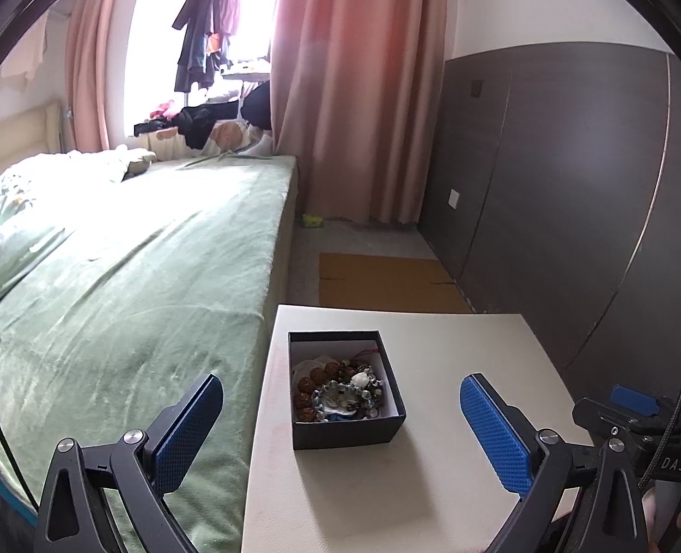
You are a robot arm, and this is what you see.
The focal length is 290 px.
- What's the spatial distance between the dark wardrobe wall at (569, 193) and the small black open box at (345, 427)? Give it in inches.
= 34.1
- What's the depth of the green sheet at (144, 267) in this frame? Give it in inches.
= 18.7
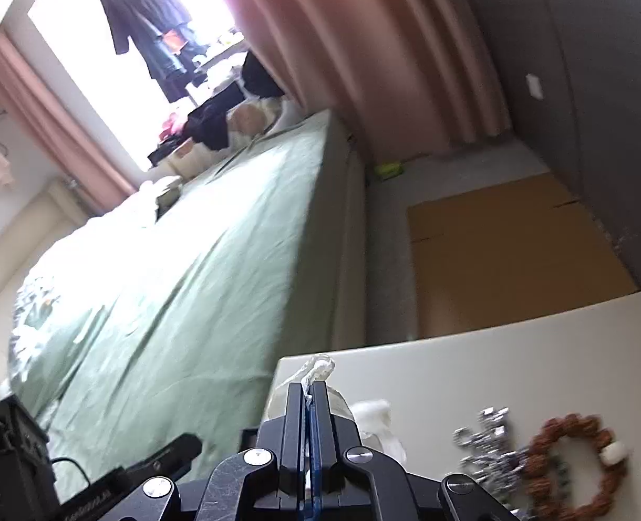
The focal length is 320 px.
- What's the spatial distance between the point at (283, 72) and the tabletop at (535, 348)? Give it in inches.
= 57.1
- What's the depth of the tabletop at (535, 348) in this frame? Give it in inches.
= 9.5
